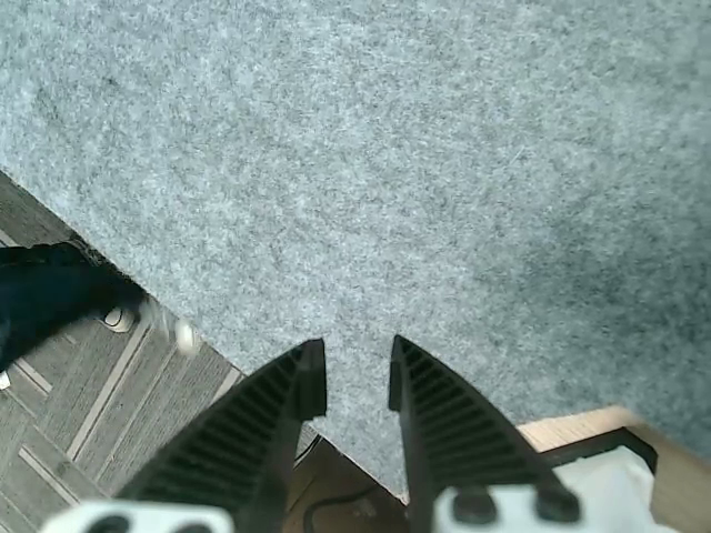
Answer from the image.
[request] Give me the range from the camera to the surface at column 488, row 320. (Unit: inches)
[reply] I'd say 8.1 in.
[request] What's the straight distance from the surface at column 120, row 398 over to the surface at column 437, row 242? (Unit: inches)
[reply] Best guess: 46.1 in.
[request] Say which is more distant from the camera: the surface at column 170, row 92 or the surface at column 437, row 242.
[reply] The surface at column 170, row 92 is farther.
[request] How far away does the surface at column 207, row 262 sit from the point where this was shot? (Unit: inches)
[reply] That's 9.7 in.
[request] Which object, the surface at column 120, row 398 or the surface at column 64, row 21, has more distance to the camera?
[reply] It's the surface at column 120, row 398.
